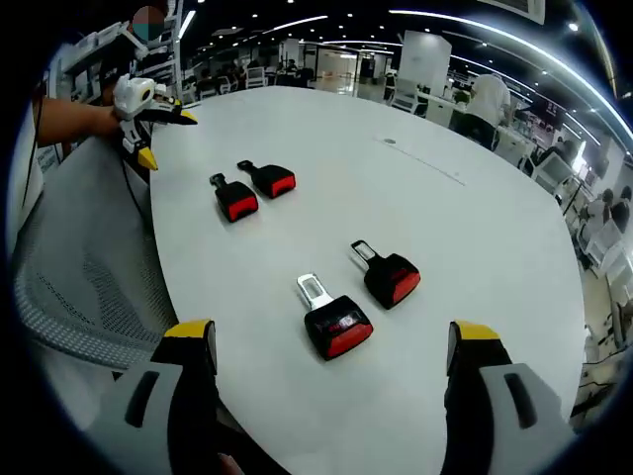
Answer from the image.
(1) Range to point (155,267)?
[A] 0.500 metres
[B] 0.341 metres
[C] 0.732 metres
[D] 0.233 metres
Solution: [D]
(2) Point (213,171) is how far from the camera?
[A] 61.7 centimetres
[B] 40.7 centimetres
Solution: [B]
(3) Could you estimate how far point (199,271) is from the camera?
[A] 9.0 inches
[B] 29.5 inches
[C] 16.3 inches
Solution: [A]
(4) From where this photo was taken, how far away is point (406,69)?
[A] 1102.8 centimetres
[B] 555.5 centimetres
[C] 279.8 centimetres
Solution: [C]
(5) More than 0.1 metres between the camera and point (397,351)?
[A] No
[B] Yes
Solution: [B]
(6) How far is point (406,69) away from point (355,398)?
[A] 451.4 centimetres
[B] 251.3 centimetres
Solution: [A]
